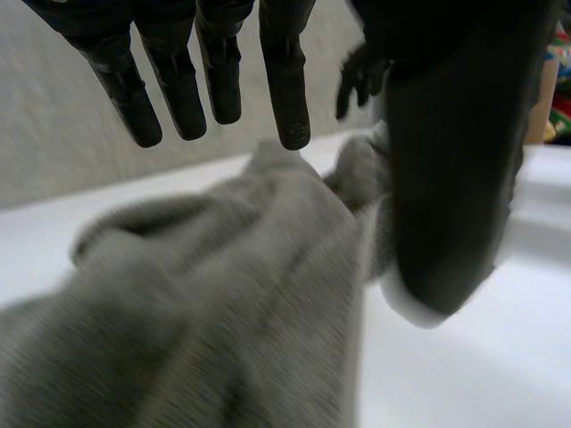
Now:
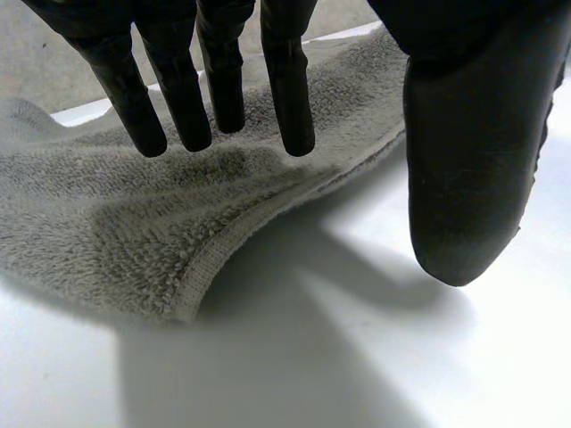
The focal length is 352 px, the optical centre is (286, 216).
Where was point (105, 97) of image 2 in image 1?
[28, 204]
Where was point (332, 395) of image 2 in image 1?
out of view
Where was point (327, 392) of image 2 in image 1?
out of view
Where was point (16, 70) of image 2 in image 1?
out of view
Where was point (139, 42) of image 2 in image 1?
[75, 151]
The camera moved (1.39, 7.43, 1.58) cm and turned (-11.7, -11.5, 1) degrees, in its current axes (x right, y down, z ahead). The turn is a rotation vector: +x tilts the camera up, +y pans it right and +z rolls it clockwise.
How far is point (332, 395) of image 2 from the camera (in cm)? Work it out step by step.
Same point in image 1: out of view, so can't triangulate
Depth ~ 15.1 cm
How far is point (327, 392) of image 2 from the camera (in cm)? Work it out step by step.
Same point in image 1: out of view, so can't triangulate
Depth ~ 15.2 cm
